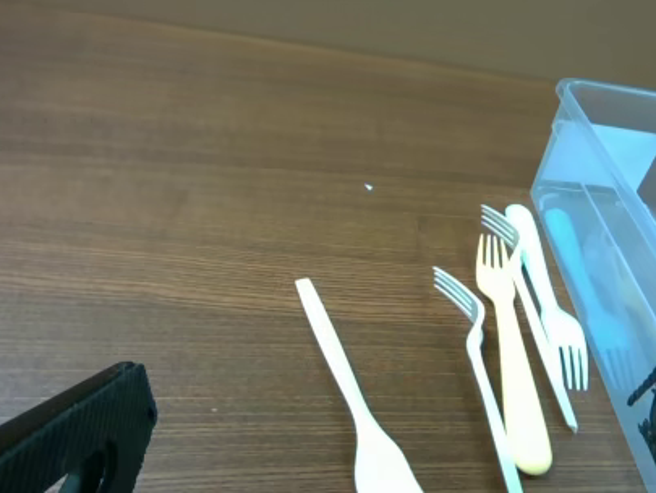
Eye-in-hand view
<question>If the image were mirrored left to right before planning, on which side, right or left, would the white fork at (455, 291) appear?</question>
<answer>Left</answer>
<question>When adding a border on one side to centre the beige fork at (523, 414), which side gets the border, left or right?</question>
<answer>Right</answer>
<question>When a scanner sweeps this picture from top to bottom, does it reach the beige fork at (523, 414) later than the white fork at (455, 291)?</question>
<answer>Yes</answer>
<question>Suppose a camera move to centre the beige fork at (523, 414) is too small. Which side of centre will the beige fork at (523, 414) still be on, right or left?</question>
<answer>Right</answer>
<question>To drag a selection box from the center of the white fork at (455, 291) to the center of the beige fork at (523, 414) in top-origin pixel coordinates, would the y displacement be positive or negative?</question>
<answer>Positive</answer>
